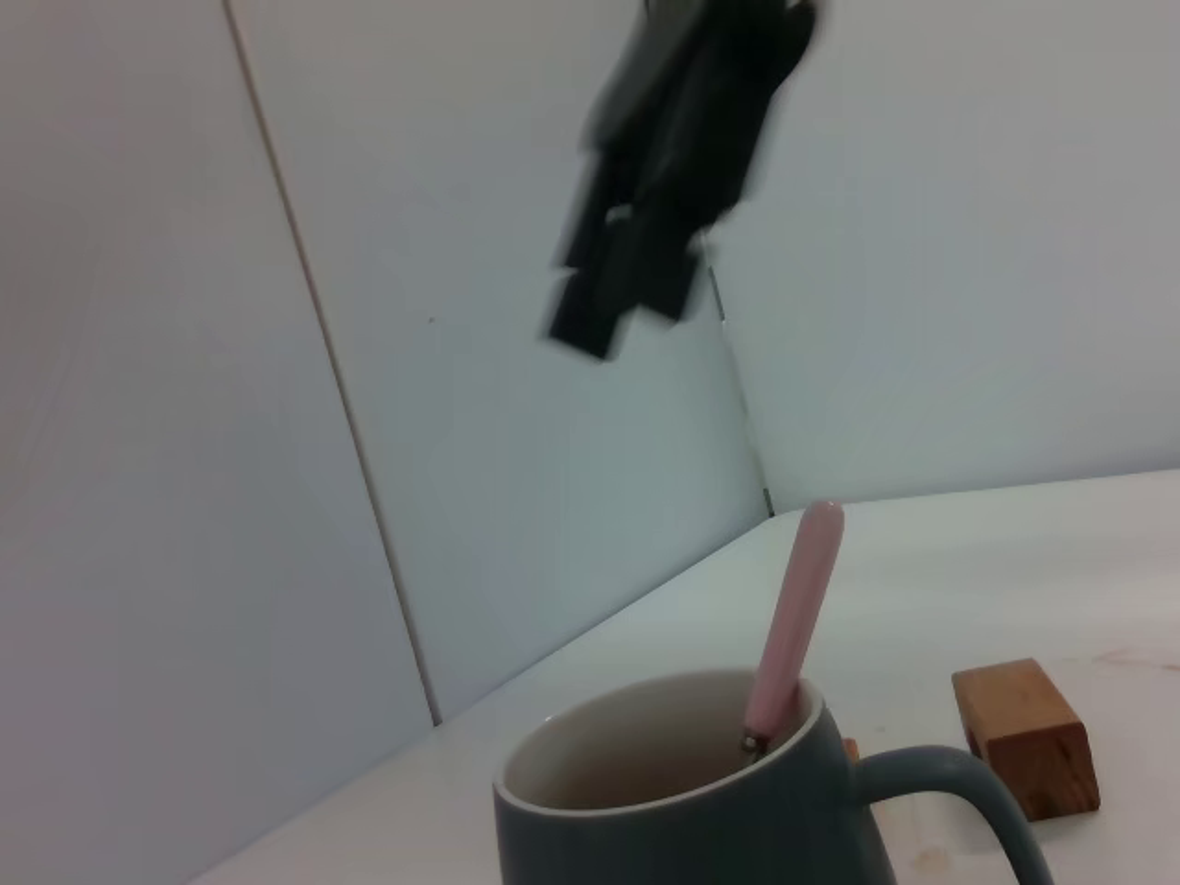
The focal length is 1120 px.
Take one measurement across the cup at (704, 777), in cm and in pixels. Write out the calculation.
Real span ≈ 10.3 cm
Opposite edges: (496, 777), (994, 777)
Span in the image = 994 - 496 = 498 px
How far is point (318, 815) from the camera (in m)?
0.501
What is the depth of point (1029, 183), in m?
0.683
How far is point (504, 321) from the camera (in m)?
0.650
